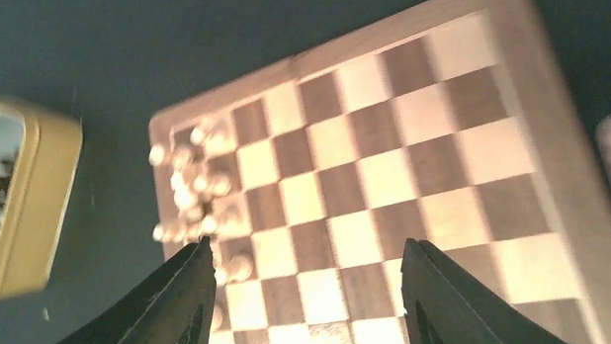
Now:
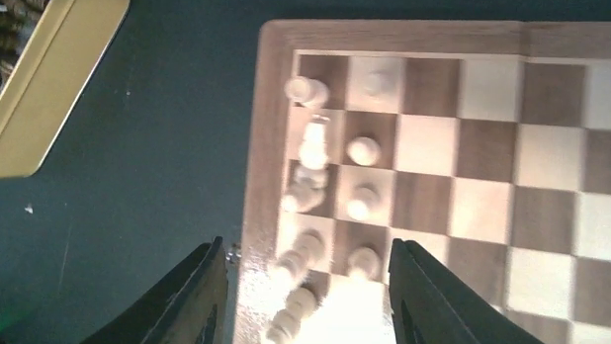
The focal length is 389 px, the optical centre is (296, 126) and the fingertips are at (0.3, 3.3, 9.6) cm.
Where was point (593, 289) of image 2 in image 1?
[390, 228]
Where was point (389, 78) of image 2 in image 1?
[224, 127]
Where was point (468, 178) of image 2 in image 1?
[288, 177]
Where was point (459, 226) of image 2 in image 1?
[292, 216]
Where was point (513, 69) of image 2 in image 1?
[292, 92]
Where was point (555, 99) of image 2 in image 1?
[323, 100]
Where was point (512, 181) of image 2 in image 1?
[315, 168]
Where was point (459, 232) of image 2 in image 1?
[293, 221]
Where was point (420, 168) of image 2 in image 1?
[258, 182]
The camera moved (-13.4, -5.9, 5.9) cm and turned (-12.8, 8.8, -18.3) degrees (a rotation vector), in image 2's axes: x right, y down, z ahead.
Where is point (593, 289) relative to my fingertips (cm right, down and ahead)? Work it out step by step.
In image 1: (390, 228)
Lens distortion: small
Corrected for the turn = (390, 228) rotated by (12.8, -8.8, 18.3) degrees = (306, 153)
Disparity in x = 306 - 593 = -287 px
Pixels from centre = 306 - 296 = 10 px
Depth = (focal length * move right - pixels from centre * move ahead) / disparity = (389 * (-13.4) - 10 * 5.9) / (-287) = (-5212.6 - 59) / (-287) = -5271.6 / (-287) = 18.4 cm
Right of the camera ~ 14.3 cm
Down from the camera ~ 7.8 cm
Offset = (right, down, depth) - fingertips = (14.3, 7.8, 18.4) - (0.3, 3.3, 9.6) = (14.0, 4.5, 8.8) cm
Would the fingertips close on that exact spot? no
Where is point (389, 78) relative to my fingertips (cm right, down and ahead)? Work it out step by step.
In image 1: (224, 127)
Lens distortion: small
Corrected for the turn = (224, 127) rotated by (12.8, -8.8, 18.3) degrees = (175, 3)
Disparity in x = 175 - 389 = -214 px
Pixels from centre = 175 - 296 = -121 px
Depth = (focal length * move right - pixels from centre * move ahead) / disparity = (389 * (-13.4) - (-121) * 5.9) / (-214) = (-5212.6 - (-713.9)) / (-214) = -4498.7 / (-214) = 21.0 cm
Right of the camera = (x - centre x) * depth / focal length = (389 - 296) * 21.0 / 389 = 5.0 cm
Down from the camera = (y - centre y) * depth / focal length = (78 - 126) * 21.0 / 389 = -2.6 cm
Offset = (right, down, depth) - fingertips = (5.0, -2.6, 21.0) - (0.3, 3.3, 9.6) = (4.7, -5.9, 11.4) cm
Would the fingertips close on that exact spot? no
